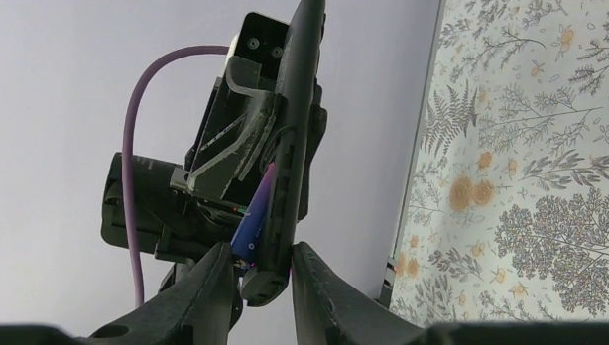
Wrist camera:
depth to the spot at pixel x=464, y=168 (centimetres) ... 55.5
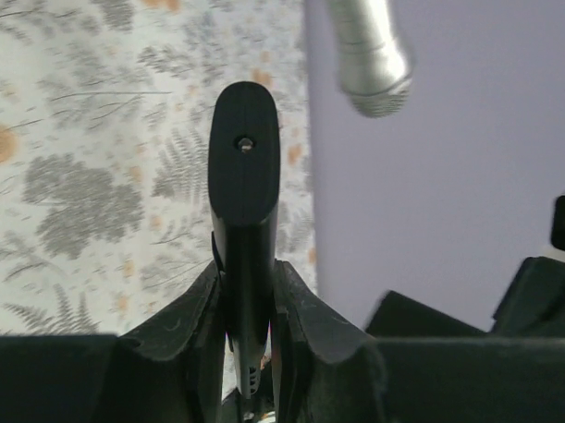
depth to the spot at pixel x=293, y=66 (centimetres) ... 81.3
